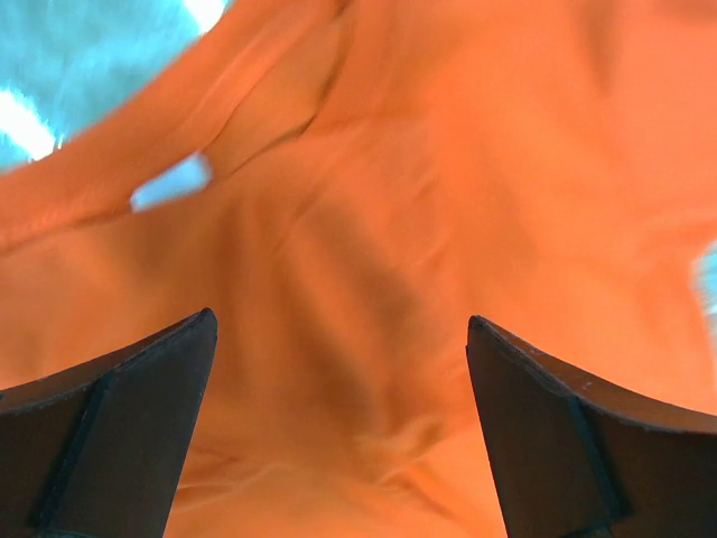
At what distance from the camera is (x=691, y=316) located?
0.287 meters

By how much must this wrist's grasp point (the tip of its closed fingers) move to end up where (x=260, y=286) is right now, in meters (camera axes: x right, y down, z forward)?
(-0.035, -0.012, 0.035)

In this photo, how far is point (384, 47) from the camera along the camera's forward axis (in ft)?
0.555

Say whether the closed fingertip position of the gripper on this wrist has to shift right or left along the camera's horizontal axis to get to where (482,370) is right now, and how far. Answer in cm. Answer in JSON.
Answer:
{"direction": "right", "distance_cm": 4.3}

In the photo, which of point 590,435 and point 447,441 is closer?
point 590,435

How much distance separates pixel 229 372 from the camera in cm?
19.3

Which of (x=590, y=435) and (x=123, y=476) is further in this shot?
(x=123, y=476)

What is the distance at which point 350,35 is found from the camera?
163mm

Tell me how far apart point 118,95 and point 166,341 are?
9.0cm

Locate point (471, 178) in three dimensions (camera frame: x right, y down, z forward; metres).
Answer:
(0.052, -0.043, 0.200)

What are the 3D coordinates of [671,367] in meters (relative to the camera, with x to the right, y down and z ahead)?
(0.217, 0.066, 0.299)

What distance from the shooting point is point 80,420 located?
0.078 m

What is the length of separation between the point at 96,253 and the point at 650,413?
0.563 feet

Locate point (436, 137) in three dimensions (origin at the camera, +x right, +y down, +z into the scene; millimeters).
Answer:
(34, -58, 188)

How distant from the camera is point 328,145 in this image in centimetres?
17.5

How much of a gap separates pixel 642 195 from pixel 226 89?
22.0 centimetres

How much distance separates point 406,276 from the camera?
20.6 centimetres

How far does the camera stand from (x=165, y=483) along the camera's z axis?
11.2cm

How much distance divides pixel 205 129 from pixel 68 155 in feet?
0.151

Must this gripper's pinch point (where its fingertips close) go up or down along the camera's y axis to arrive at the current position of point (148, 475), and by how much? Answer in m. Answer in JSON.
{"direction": "down", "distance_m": 0.031}

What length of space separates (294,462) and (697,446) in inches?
7.92

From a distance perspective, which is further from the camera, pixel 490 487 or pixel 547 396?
pixel 490 487

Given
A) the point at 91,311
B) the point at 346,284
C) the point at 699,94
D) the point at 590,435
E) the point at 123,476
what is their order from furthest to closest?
the point at 699,94 > the point at 346,284 > the point at 91,311 > the point at 123,476 > the point at 590,435

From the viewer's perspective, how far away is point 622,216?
0.782 feet

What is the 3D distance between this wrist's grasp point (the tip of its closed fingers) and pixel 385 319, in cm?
6.4

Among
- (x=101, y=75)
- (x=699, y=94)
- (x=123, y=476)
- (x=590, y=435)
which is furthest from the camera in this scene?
(x=699, y=94)

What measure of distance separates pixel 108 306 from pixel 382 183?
0.120m
